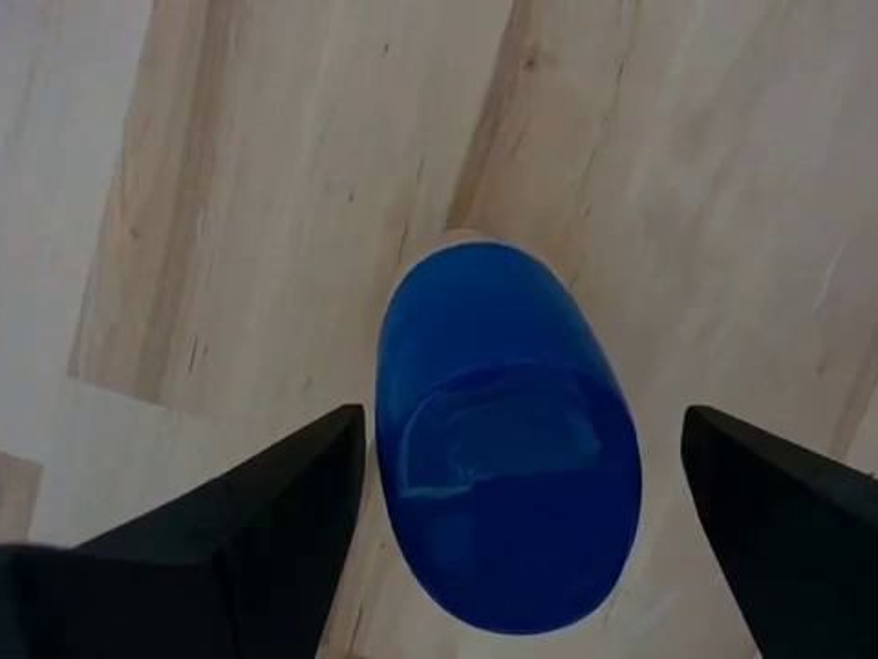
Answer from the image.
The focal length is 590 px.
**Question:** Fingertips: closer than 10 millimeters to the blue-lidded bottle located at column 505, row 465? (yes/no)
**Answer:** no

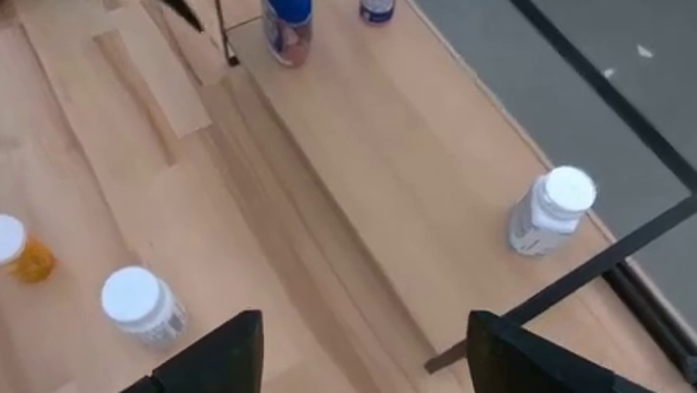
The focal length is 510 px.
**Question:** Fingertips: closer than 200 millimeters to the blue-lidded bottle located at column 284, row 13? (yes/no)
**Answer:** no

